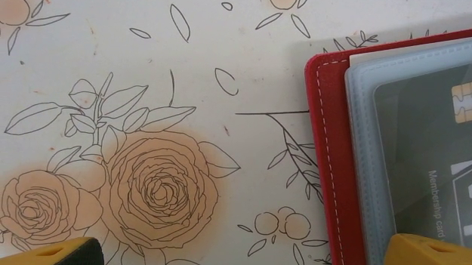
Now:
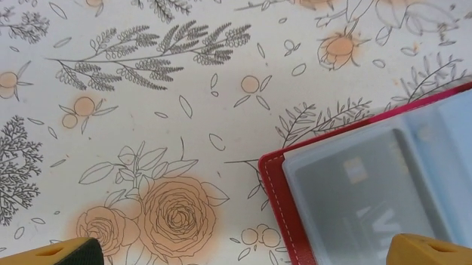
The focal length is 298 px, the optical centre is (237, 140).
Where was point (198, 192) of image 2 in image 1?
[193, 157]
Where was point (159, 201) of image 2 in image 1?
[133, 167]
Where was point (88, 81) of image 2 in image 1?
out of view
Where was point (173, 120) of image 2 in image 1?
[159, 43]
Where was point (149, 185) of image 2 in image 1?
[118, 141]
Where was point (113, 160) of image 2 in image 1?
[61, 100]
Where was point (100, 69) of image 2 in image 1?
out of view
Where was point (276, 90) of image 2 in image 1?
[321, 9]
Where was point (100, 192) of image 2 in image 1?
[39, 149]
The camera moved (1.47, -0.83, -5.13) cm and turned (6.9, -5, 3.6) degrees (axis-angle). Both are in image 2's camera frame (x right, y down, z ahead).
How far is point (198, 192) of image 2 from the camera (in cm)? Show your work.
In image 1: (193, 157)
Lens distortion: small
Corrected for the turn = (193, 157) rotated by (-6.9, 5, -3.6) degrees = (221, 195)
Shift in x = 221 - 198 = 23 px
Pixels from centre = 221 - 237 = -16 px
Depth = (focal length * move right - pixels from centre * move ahead) / shift = (298 * 1.47 - (-16) * (-5.13)) / 23 = (438.06 - 82.08) / 23 = 355.98 / 23 = 15.5 cm
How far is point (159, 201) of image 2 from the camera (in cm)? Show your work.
In image 1: (133, 167)
Lens distortion: small
Corrected for the turn = (133, 167) rotated by (-6.9, 5, -3.6) degrees = (163, 208)
Shift in y = 208 - 201 = 7 px, too small to triangulate
Depth: about 15.2 cm
